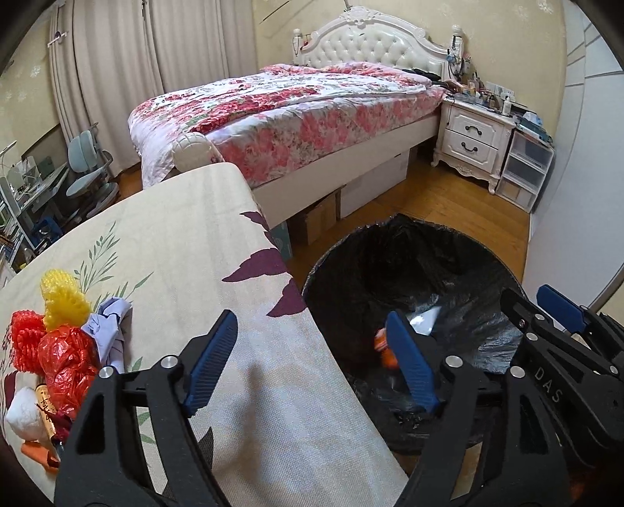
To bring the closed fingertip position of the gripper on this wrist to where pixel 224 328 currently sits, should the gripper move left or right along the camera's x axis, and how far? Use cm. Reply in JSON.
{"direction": "left", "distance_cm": 4.0}

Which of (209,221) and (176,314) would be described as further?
(209,221)

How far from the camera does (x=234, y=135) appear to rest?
1.710 feet

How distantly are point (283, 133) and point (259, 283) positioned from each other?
1.897 feet

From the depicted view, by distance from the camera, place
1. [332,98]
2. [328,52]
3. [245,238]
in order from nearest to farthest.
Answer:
[245,238] < [332,98] < [328,52]

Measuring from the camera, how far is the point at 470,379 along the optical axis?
5.9 cm

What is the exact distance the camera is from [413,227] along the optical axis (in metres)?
0.293

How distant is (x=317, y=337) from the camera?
0.137 meters

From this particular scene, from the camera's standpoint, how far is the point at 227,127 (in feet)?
1.713

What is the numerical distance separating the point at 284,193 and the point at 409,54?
181.1cm

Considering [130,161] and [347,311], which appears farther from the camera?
[130,161]

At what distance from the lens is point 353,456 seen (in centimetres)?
8.6

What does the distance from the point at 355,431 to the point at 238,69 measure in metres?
3.339

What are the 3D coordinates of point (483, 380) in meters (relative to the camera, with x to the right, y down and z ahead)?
(0.061, 0.046, 0.060)

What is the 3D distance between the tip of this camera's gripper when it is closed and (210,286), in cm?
7.9

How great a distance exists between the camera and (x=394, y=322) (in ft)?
0.346

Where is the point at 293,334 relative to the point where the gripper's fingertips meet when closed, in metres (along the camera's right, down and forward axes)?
(-0.011, 0.014, 0.006)

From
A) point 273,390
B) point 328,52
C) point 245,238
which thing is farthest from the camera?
point 328,52

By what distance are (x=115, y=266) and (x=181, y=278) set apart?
9.2 cm

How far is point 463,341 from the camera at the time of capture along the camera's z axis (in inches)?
9.45

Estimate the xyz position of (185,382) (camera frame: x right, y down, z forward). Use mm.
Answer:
(-43, 44, 64)

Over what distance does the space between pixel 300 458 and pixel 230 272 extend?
131 millimetres

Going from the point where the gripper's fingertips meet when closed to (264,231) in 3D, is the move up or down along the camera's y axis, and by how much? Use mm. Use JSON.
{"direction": "up", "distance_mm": 52}

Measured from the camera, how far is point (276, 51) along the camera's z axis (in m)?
2.320

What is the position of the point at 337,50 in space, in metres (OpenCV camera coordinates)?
(0.248, -2.001, 1.768)

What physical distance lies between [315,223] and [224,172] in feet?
2.426

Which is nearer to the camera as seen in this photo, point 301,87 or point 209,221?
point 209,221
